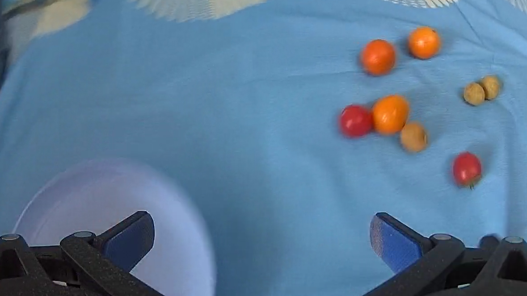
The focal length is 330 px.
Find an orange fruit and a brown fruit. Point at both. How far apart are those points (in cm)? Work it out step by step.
Orange fruit: at (391, 111), depth ~ 28.8 cm
Brown fruit: at (491, 83), depth ~ 31.6 cm
Offset across the image ~ 15.1 cm
Depth offset = 31.6 - 28.8 = 2.8 cm
Distance = sqrt(offset across the image**2 + depth offset**2) = sqrt(15.1**2 + 2.8**2) = 15.4 cm
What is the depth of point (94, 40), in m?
0.37
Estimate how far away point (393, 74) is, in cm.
33.8
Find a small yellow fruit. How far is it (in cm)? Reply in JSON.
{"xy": [413, 137], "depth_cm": 28.2}
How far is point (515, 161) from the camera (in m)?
0.28
